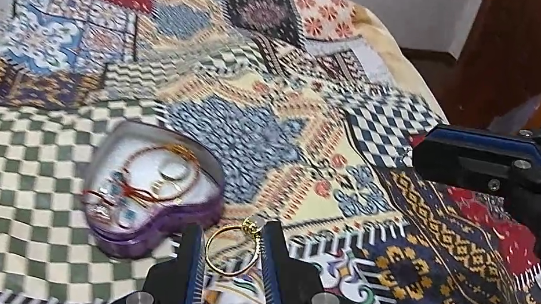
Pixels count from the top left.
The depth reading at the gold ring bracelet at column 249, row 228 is 23.0 cm.
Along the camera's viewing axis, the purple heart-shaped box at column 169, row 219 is 22.7 cm out.
